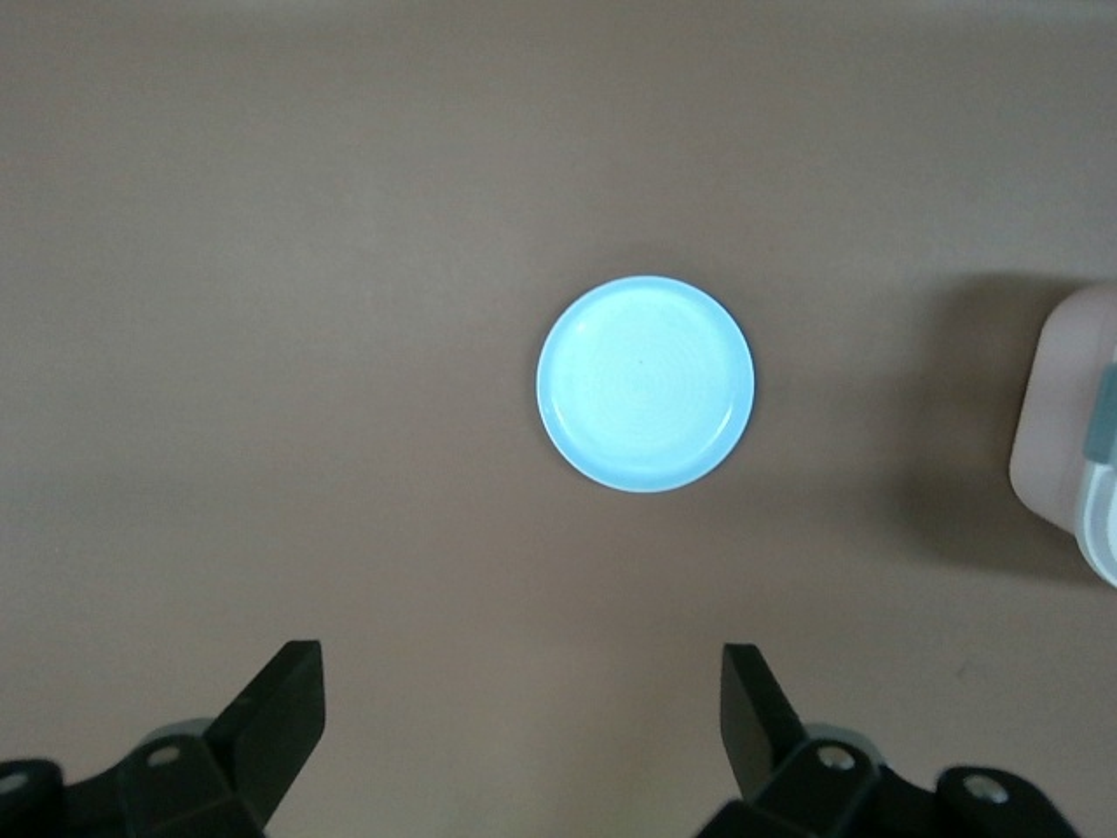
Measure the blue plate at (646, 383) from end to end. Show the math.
True size: about 18.6 cm
Edges: (645, 276), (645, 491)
Size in pixels = 491 - 276 = 215 px
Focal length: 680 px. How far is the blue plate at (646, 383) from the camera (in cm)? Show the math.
Distance from the camera = focal length * true size / size in pixels = 680 * 18.6 / 215 = 58.8 cm
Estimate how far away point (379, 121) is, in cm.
58.3
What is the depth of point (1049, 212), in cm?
55.0
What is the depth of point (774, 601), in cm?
61.8
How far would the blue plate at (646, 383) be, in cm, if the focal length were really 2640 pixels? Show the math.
Distance from the camera = focal length * true size / size in pixels = 2640 * 18.6 / 215 = 228.4 cm
